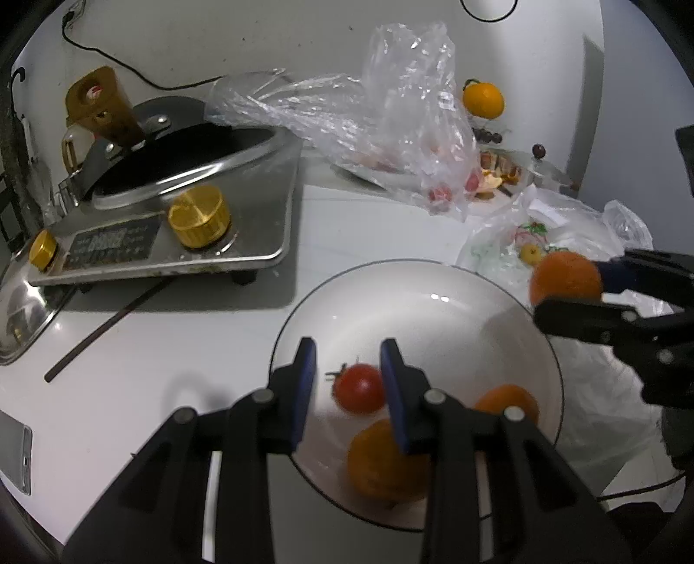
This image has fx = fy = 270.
Does the tomato located at x=360, y=388 sit beyond the 30 centimeters mark from the camera?
A) No
B) Yes
A
Give me the depth of the point at x=192, y=230.
A) 8.2 centimeters
B) 13.4 centimeters
B
I want to know how far the point at x=358, y=232 is from the camera.
A) 28.6 centimeters
B) 44.5 centimeters
C) 18.3 centimeters
A
Between the point at x=221, y=92 and the point at x=560, y=384, what's closest to the camera?
A) the point at x=221, y=92
B) the point at x=560, y=384
B
Judging from the image, how far is the point at x=142, y=437 from the tomato located at x=360, y=388?
A) 15.0 centimeters
B) 29.0 centimeters
A
camera to the point at x=142, y=437 distance pls
A) 47.8 centimeters
B) 29.5 centimeters
C) 18.2 centimeters
D) 11.2 centimeters
D
Tell me the distance between the camera and the point at x=375, y=316.
A) 26.4 centimeters
B) 18.5 centimeters
B
Along the viewing direction, how far away is the point at x=515, y=106?
A) 51.7 centimeters
B) 24.8 centimeters
A
